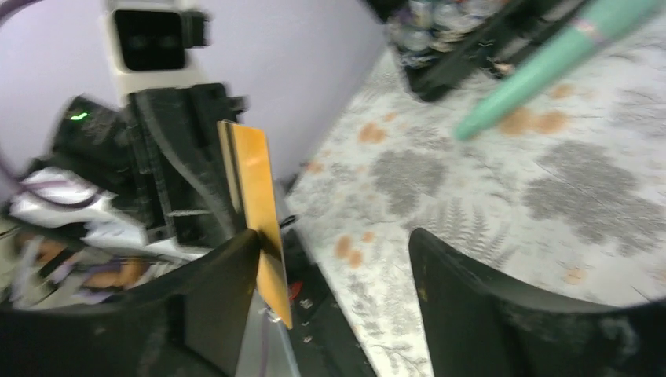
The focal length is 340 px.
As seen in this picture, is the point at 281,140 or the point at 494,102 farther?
the point at 281,140

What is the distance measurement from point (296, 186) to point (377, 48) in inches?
14.74

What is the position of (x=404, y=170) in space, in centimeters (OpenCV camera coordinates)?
(10.3, -3.2, 51.3)

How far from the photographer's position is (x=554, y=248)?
314 mm

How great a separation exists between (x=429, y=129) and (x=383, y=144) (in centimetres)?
9.4

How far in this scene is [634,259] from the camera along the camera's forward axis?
26.7 centimetres

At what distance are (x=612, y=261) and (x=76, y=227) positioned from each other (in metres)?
0.61

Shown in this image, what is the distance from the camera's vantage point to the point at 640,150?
0.29 meters

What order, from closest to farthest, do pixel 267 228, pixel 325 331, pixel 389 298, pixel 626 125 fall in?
pixel 267 228 < pixel 626 125 < pixel 389 298 < pixel 325 331

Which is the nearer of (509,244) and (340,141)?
(509,244)

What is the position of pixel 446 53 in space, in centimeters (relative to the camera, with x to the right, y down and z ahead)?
(15.2, -19.2, 46.5)

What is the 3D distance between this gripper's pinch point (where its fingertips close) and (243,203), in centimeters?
4.4

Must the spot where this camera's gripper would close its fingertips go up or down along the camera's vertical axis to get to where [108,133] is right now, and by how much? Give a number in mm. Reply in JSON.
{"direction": "up", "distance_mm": 64}

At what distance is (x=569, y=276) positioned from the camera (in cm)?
29.6

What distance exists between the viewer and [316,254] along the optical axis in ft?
1.98

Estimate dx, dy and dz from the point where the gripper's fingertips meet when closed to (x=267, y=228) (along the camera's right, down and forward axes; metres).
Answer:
(-0.027, -0.004, -0.014)

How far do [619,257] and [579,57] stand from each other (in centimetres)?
21.1

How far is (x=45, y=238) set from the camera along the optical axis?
17.78 inches

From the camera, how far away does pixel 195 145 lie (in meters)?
0.20

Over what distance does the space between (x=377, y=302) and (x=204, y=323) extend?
0.40 meters

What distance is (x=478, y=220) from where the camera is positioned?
0.39 metres

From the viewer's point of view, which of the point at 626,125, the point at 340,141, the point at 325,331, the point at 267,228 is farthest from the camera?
the point at 340,141

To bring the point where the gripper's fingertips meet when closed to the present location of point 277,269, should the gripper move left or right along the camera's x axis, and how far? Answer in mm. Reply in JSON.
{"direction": "left", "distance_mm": 23}

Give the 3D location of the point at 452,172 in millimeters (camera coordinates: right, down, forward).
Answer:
(151, -26, 441)

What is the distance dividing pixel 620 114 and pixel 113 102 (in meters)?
0.77

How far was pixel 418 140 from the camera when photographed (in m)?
0.52

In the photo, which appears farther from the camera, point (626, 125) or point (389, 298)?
point (389, 298)
